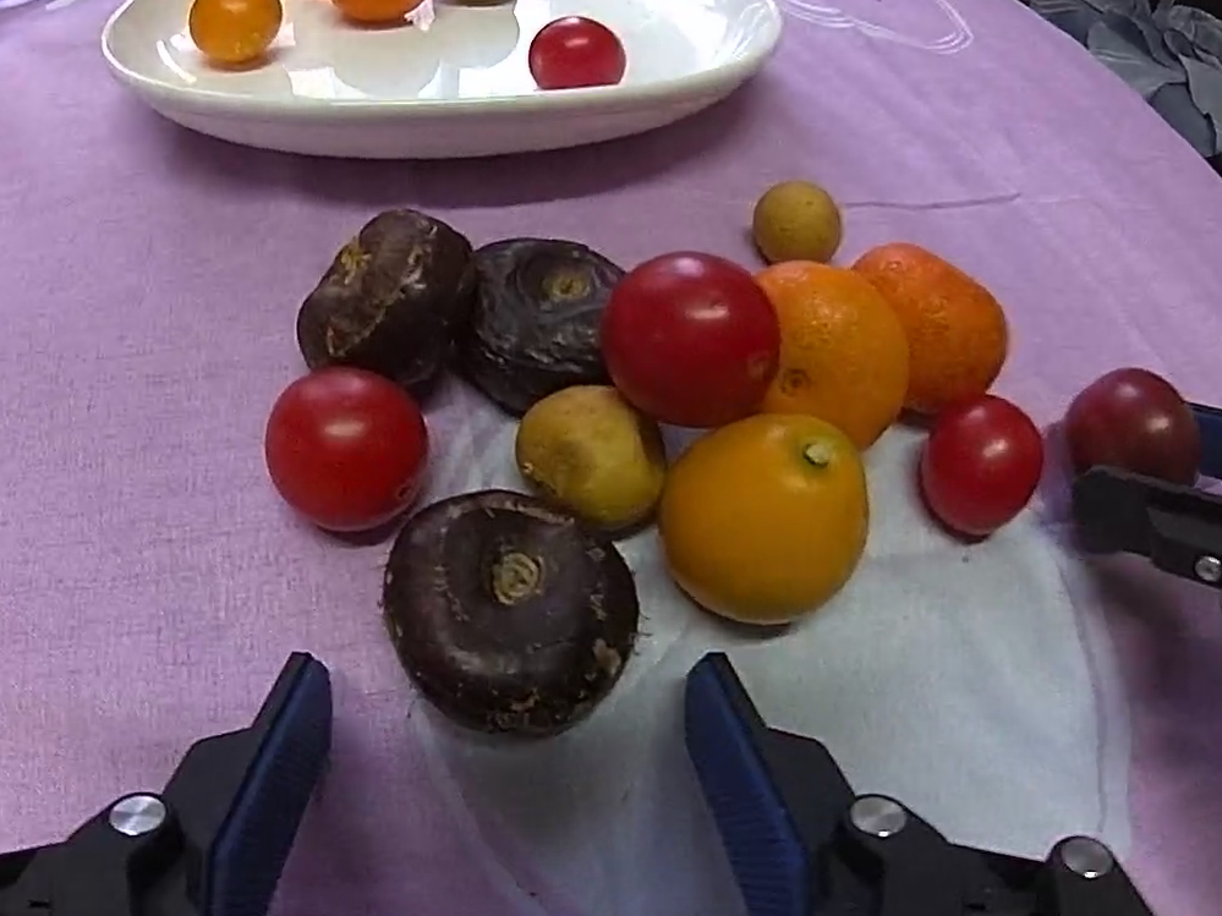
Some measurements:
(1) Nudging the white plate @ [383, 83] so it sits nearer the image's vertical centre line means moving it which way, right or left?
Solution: right
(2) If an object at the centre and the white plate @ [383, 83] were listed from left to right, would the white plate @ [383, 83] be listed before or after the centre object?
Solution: before
